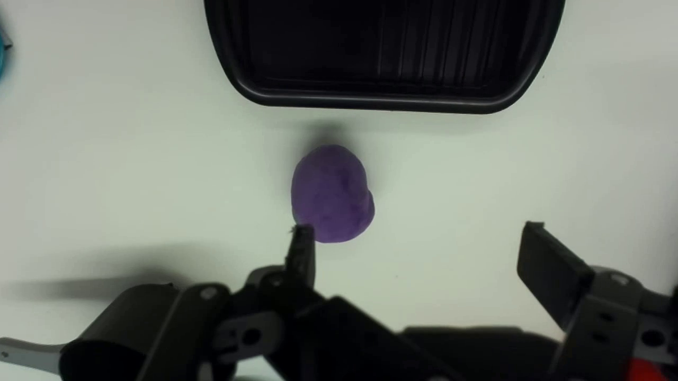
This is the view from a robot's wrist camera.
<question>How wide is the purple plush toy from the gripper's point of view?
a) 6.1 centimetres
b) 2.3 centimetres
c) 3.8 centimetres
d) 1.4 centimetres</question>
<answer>a)</answer>
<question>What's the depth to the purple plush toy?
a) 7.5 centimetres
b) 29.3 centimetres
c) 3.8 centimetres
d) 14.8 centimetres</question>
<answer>b)</answer>
